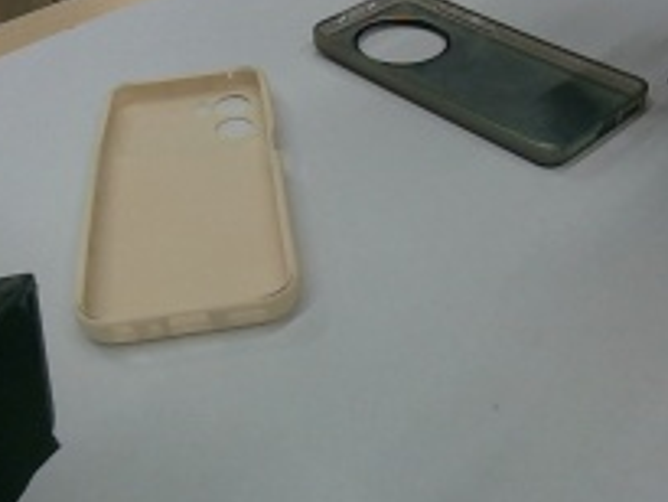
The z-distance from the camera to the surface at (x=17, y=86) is 39.0 centimeters.
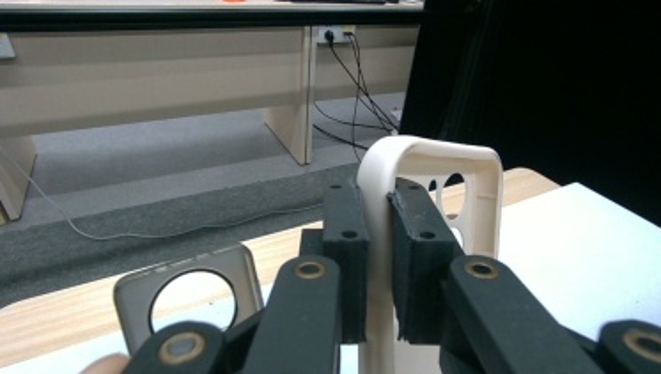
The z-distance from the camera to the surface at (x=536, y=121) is 124.7 centimeters.
